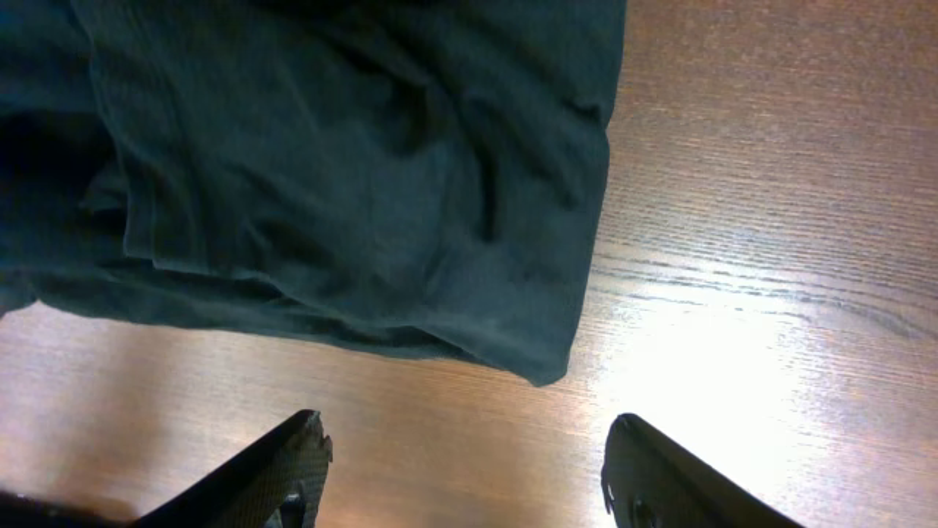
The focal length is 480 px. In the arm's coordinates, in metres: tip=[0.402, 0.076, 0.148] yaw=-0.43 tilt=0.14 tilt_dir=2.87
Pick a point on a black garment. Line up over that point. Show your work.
Black garment: at (314, 176)
Going straight down, the gripper lands at: (507, 213)
Gap right in the image ≈ -0.085 m
Gap up in the image ≈ 0.015 m
Image right, in the arm's axes = (cos(yaw), sin(yaw)) = (cos(-0.43), sin(-0.43)) = (0.909, -0.417)
Image up, in the arm's axes = (-sin(yaw), cos(yaw)) = (0.417, 0.909)
Move = gap right × image right + gap up × image up = -0.085 × (0.909, -0.417) + 0.015 × (0.417, 0.909) = (-0.071, 0.049) m
Goal = tip + move = (0.402, 0.076) + (-0.071, 0.049) = (0.331, 0.125) m
Length of the move = √((-0.071)² + 0.049²) = 0.086 m
Lined up before the move (within 0.02 m)? 0.086 ≥ 0.02, so no
